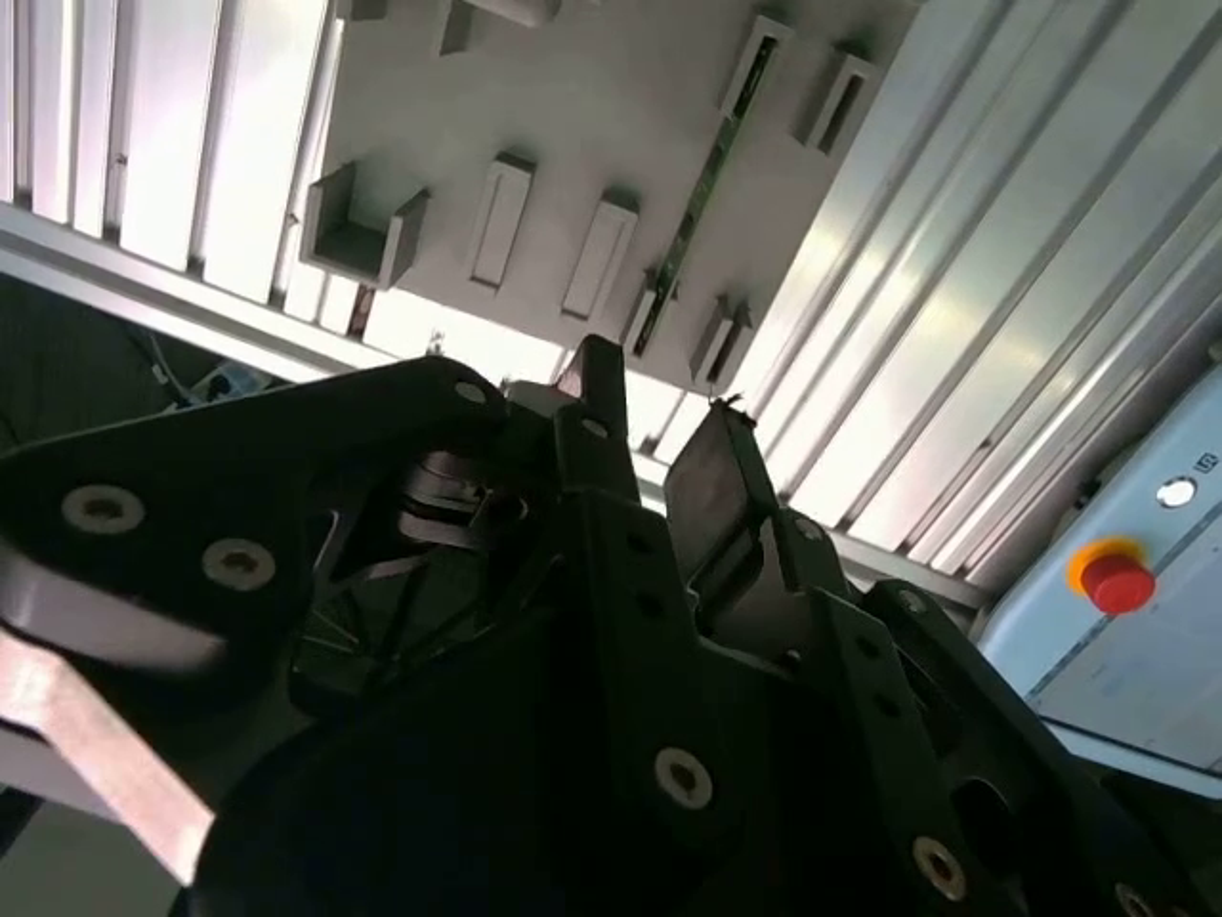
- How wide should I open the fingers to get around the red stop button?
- 1.3 inches
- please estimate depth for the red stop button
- 14.2 inches
